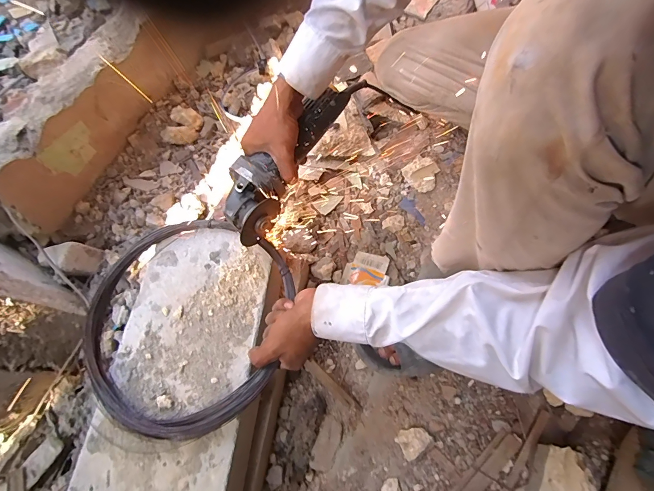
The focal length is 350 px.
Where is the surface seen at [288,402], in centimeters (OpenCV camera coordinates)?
(-6.1, 25.0, 55.2)

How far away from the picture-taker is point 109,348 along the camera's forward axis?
2.151 feet

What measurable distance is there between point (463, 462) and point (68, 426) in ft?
2.145

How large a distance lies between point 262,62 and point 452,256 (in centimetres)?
65.0

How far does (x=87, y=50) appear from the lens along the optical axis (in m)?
0.676

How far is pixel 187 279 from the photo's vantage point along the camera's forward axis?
0.519 m

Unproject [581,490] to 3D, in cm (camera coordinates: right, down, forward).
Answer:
(32.1, 30.8, 43.6)

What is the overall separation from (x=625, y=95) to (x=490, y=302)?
0.626 feet

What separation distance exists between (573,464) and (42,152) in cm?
96.1

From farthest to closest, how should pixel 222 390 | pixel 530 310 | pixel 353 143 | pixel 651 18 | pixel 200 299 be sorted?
pixel 353 143
pixel 200 299
pixel 222 390
pixel 530 310
pixel 651 18

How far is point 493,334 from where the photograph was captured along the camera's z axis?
0.997 ft

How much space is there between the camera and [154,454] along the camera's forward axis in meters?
0.426

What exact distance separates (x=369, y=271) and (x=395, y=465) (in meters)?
0.302

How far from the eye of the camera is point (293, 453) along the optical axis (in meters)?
0.505

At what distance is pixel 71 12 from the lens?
35.84 inches

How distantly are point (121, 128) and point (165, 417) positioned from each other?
0.591m

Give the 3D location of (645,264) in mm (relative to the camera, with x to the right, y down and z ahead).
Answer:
(197, 12, 214)

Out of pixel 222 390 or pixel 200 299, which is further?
pixel 200 299

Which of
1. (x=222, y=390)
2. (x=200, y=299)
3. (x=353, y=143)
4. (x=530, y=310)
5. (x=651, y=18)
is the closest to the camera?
(x=651, y=18)

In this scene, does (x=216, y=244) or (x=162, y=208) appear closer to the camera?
(x=216, y=244)

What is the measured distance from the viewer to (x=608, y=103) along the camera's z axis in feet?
0.559

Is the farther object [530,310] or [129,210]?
[129,210]

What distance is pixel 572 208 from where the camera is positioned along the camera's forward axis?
0.755ft
